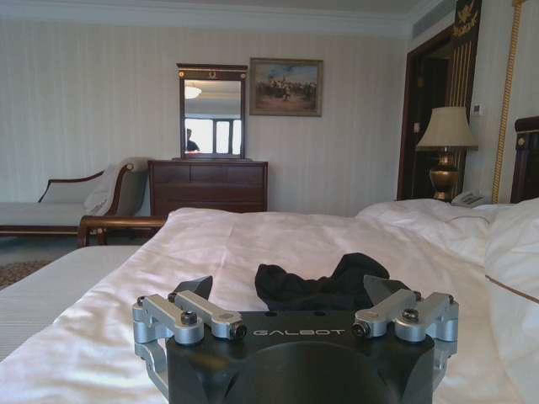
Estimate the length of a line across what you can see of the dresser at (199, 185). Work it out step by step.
Actual size ≈ 114.1 cm
Edge pixels: (149, 187), (266, 184)
Apparent size = √((266 - 149)² + (187 - 184)²) = 117 px
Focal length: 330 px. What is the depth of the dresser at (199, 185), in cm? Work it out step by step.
Distance from the camera = focal length × actual size / apparent size = 330 × 114.1 / 117 = 321.8 cm
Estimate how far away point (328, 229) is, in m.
1.401
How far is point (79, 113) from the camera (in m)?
3.525
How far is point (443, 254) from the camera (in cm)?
104.9
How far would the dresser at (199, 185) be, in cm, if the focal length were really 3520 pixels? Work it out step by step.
Distance from the camera = focal length × actual size / apparent size = 3520 × 114.1 / 117 = 3432.8 cm
